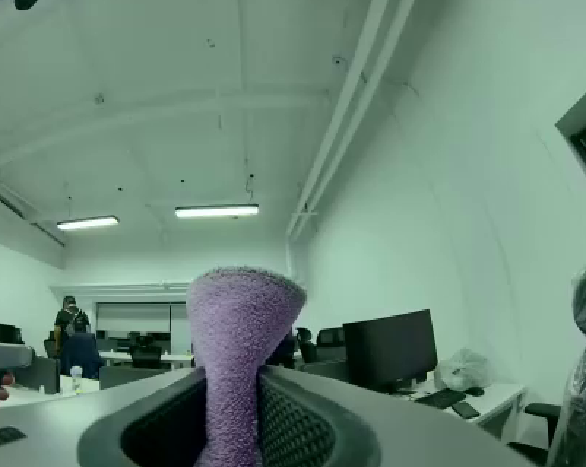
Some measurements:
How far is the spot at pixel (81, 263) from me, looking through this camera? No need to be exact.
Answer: 133 inches
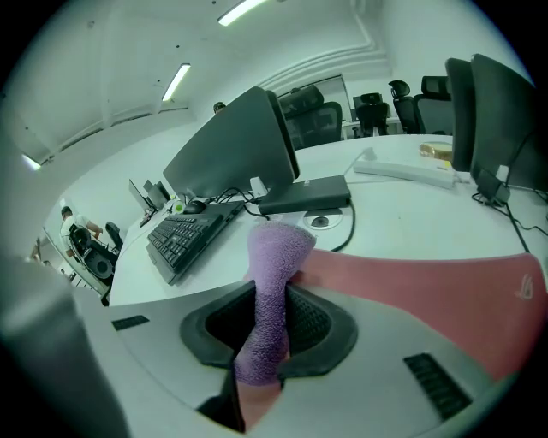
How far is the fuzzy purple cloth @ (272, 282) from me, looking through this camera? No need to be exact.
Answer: 4 inches
